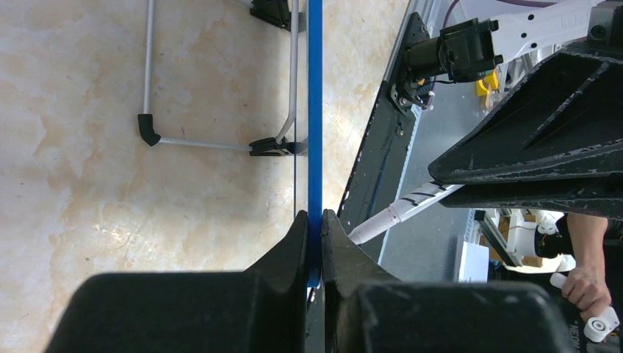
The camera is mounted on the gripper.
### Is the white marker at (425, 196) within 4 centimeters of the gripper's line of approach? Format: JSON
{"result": false}

